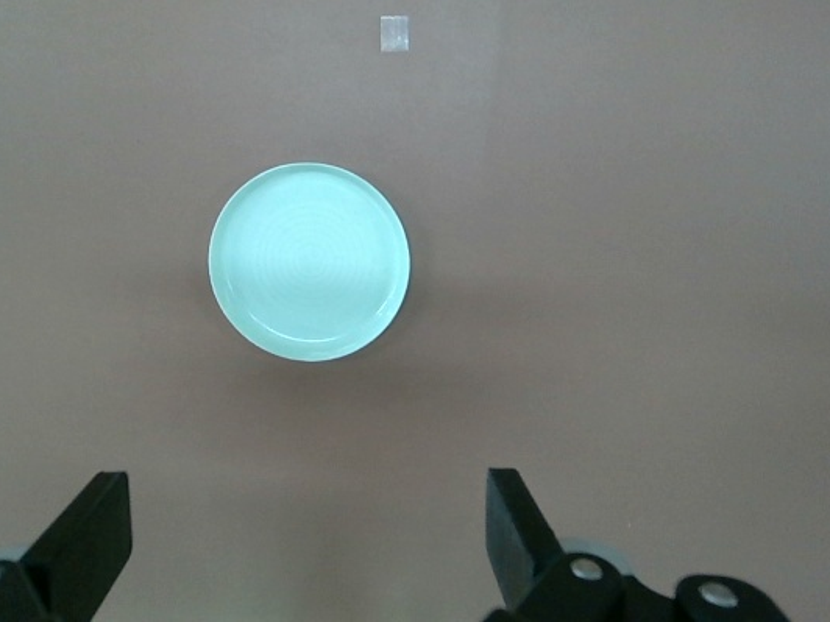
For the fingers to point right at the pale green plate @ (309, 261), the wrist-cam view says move up.
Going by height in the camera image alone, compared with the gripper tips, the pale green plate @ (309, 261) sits higher.
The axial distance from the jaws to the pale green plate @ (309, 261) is 0.41 metres.
